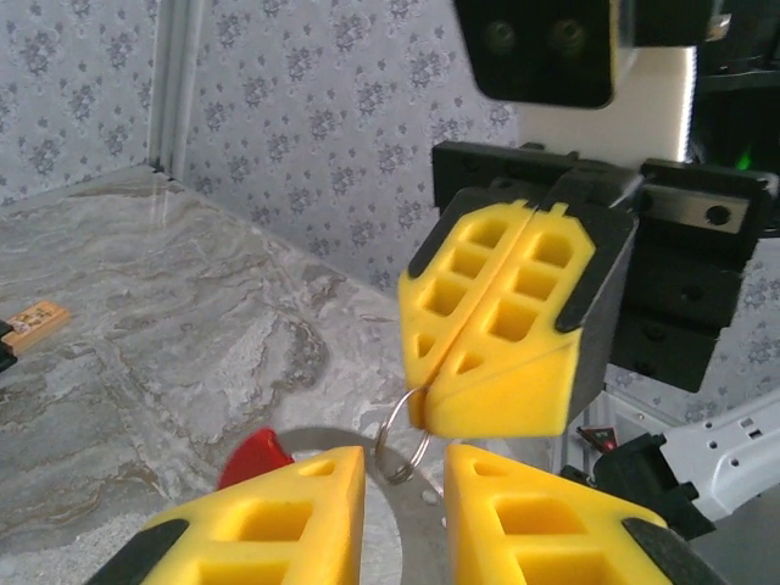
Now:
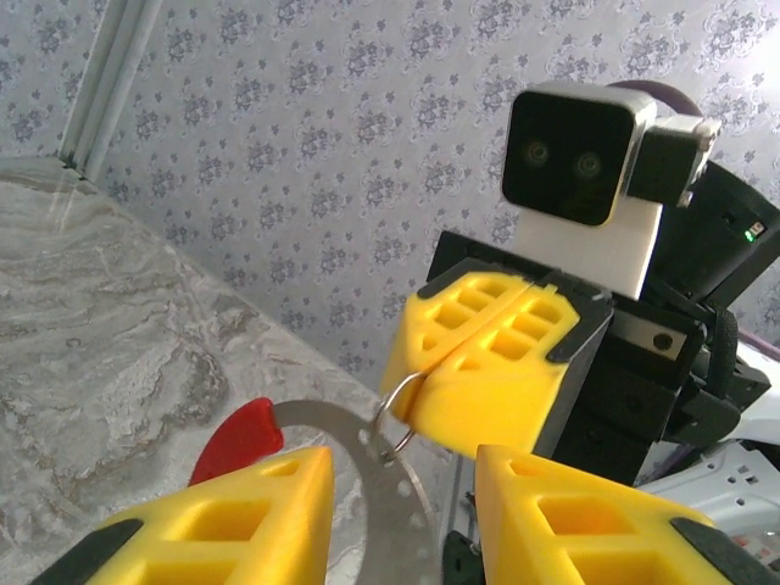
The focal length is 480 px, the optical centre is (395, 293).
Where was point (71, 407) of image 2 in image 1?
[194, 383]
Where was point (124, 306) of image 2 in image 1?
[224, 289]
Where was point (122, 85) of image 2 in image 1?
[187, 83]
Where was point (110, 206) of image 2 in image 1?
[197, 200]
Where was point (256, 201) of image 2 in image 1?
[326, 169]
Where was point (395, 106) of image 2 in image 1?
[446, 41]
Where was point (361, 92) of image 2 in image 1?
[408, 34]
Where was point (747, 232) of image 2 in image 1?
moved
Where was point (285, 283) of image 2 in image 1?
[367, 244]
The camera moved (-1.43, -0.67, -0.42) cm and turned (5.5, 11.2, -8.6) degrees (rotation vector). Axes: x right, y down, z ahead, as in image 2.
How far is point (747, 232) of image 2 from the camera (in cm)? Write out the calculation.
Match in image 1: it moved, so can't triangulate
Depth by eye: about 20.9 cm
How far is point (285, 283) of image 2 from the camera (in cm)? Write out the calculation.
Match in image 1: (367, 244)
Lens distortion: small
Corrected for the turn = (367, 244) rotated by (-5.5, -11.2, 8.6) degrees = (276, 279)
Disparity in x = 276 - 285 = -9 px, too small to triangulate
Depth by eye: about 76.0 cm
